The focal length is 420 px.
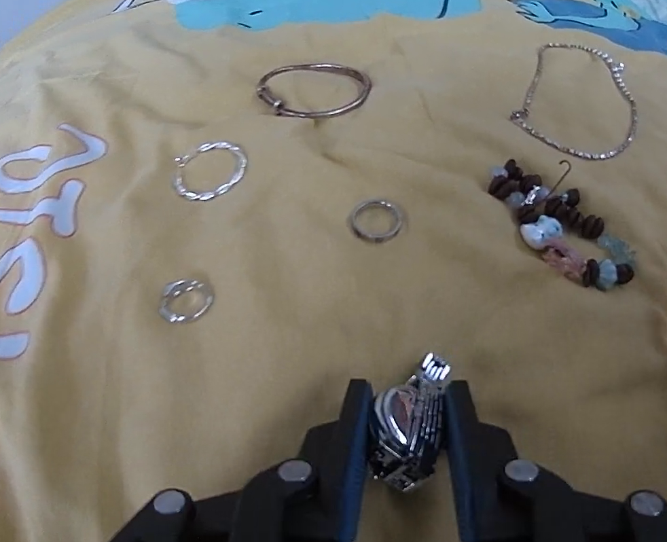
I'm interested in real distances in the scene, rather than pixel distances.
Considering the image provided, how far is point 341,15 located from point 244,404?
315mm

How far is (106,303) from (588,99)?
29.7 cm

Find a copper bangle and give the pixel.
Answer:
[314,91]

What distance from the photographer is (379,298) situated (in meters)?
0.14

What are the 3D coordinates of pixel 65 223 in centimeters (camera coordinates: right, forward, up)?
(-13.9, 18.2, 2.4)

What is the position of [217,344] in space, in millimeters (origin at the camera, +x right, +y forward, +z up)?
(-40, 138, -24)

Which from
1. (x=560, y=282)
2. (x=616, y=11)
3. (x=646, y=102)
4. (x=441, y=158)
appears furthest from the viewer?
(x=616, y=11)

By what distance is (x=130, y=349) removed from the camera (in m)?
0.14

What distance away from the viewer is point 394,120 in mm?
207

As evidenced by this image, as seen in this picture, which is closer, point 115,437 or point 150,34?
point 115,437

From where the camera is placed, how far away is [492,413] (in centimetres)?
11.6

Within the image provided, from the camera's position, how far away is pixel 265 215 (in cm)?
17.3

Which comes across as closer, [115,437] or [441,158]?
[115,437]

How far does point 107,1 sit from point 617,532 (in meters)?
0.78

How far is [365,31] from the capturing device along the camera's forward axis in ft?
0.91

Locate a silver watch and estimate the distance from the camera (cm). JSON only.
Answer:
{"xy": [407, 429], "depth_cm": 10.2}

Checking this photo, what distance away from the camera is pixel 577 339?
128mm

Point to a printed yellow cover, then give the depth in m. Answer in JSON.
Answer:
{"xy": [75, 369], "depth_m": 0.134}

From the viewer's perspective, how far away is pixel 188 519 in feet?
0.22

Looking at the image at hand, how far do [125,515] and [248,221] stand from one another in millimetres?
122
